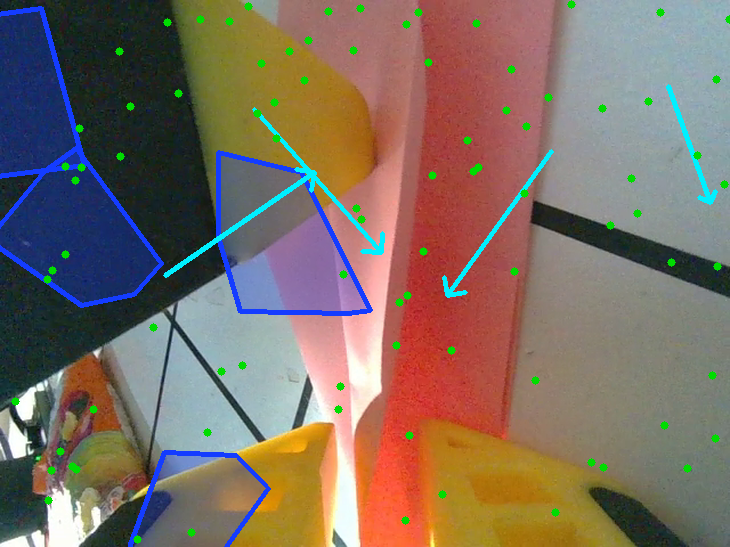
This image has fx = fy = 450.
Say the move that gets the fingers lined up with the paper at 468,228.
1.9 cm to the right, then 4.0 cm up
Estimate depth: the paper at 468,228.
approx. 9.3 cm
